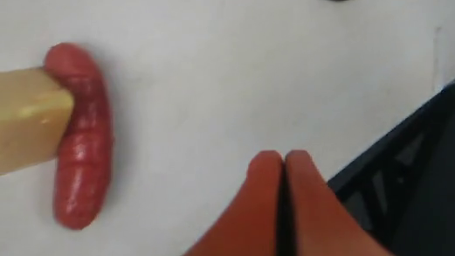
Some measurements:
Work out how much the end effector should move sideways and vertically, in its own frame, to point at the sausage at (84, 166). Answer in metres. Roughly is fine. 0.10 to the left, 0.05 down
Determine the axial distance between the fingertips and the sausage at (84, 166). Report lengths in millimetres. 89
